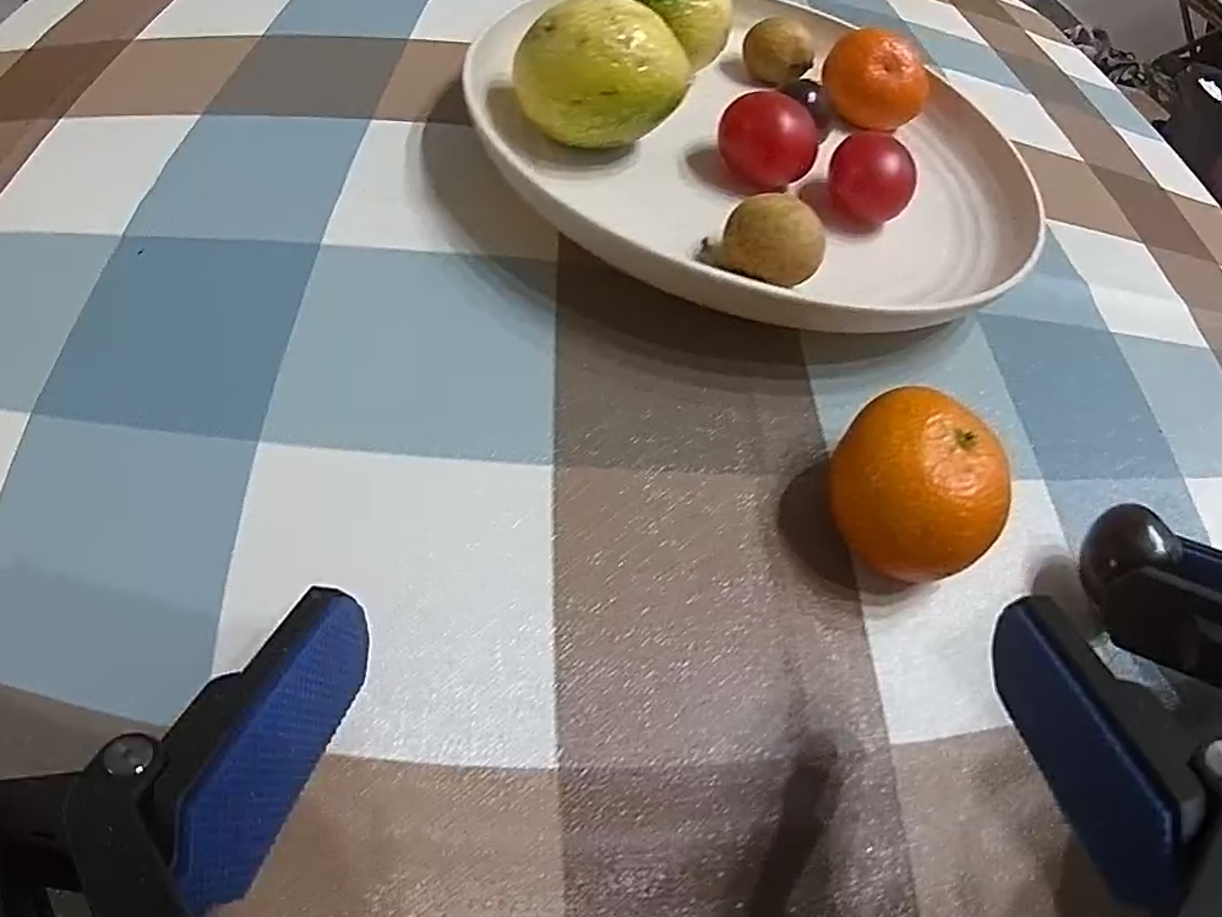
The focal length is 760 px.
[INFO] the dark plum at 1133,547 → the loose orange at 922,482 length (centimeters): 6.1
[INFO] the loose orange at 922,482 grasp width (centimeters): 3.9
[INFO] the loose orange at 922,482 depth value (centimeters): 14.0
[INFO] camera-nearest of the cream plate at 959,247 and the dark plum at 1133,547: dark plum
